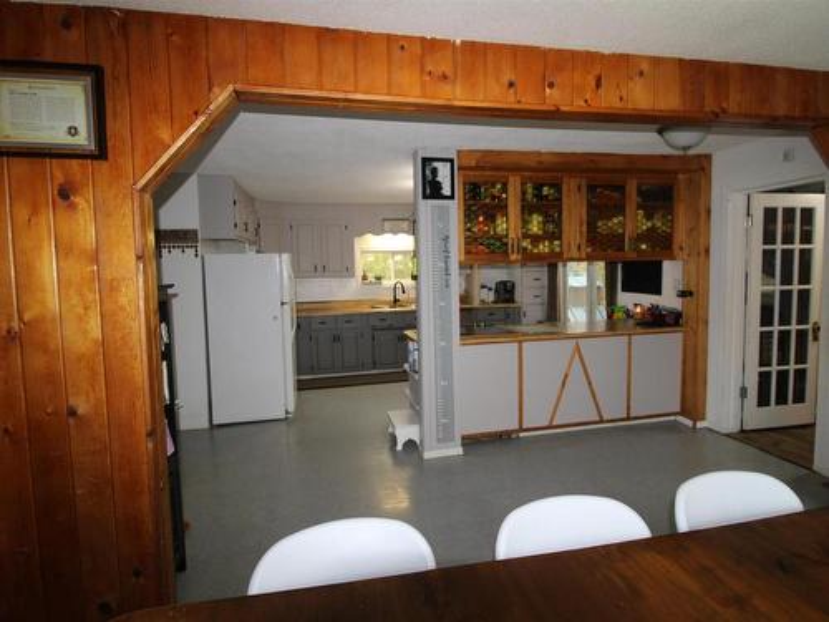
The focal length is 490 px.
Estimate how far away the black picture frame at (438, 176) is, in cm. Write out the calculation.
Edge pixels: (438, 157), (438, 200)
Actual size ≈ 32.0 cm
Size in the image = 200 - 157 = 43 px
Depth = focal length * actual size / size in the image = 490 * 32.0 / 43 = 364.7 cm
